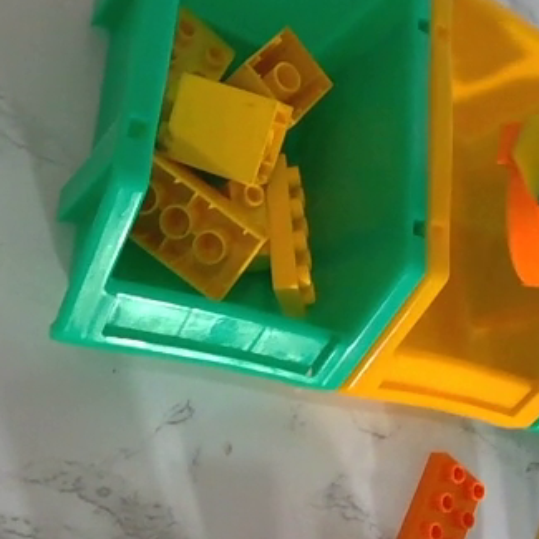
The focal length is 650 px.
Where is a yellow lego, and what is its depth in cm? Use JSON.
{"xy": [189, 226], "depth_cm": 25.1}
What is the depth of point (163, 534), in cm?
25.7
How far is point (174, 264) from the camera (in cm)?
25.2
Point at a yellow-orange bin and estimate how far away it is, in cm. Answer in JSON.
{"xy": [488, 347], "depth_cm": 34.2}
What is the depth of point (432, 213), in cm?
24.3
